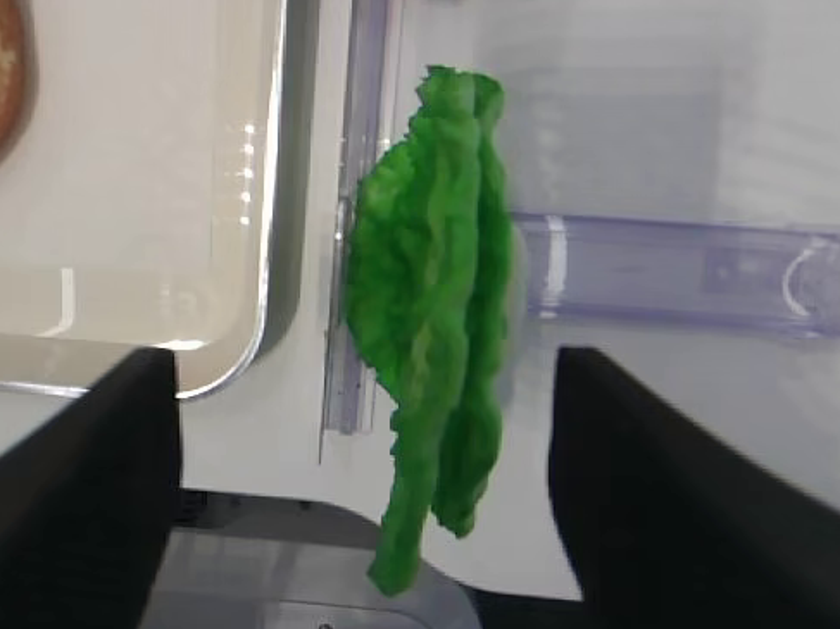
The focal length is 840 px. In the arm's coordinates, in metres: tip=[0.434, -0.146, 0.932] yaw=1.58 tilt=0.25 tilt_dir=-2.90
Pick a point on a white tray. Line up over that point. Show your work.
White tray: at (114, 235)
Spot straight below the gripper: (387, 251)
Offset right in the picture ≈ -0.090 m
Offset up in the picture ≈ 0.002 m
Picture right, in the arm's axes = (cos(yaw), sin(yaw)) = (cos(1.58), sin(1.58)) = (-0.009, 1.000)
Picture up, in the arm's axes = (-sin(yaw), cos(yaw)) = (-1.000, -0.009)
Move = offset right × picture right + offset up × picture up = -0.090 × (-0.009, 1.000) + 0.002 × (-1.000, -0.009) = (-0.001, -0.090) m
Target = tip + move = (0.434, -0.146) + (-0.001, -0.090) = (0.433, -0.236) m
Length of the move = √((-0.001)² + (-0.090)²) = 0.090 m
Lined up already (within 0.02 m)? 0.090 ≥ 0.02, so no
